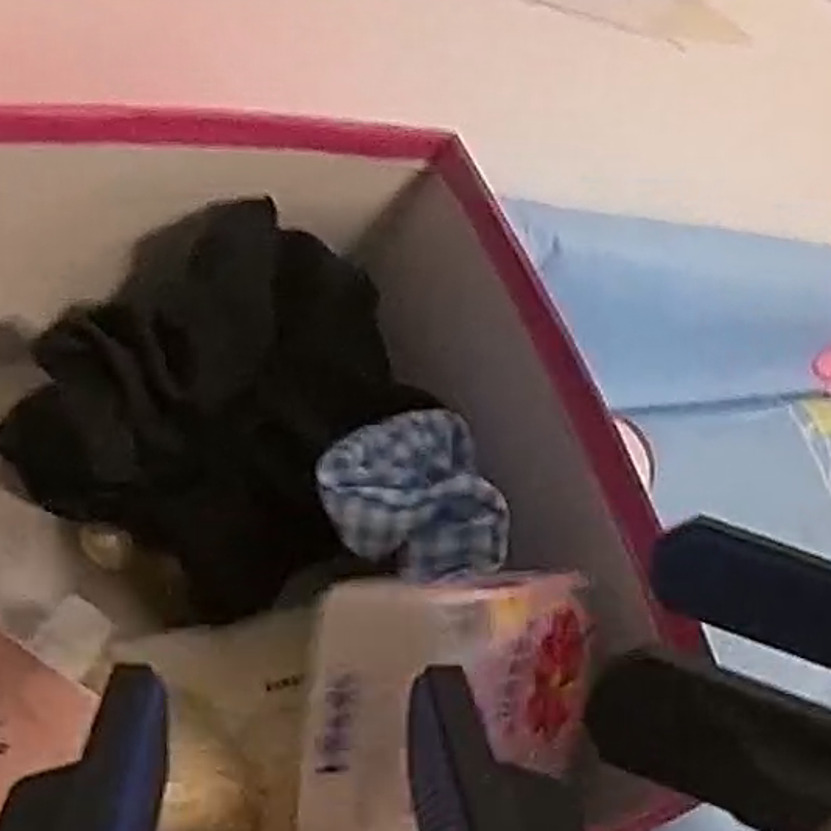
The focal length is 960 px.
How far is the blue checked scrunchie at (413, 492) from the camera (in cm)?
21.1
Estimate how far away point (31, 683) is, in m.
0.173
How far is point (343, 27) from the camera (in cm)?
24.7
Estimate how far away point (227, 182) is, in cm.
22.7
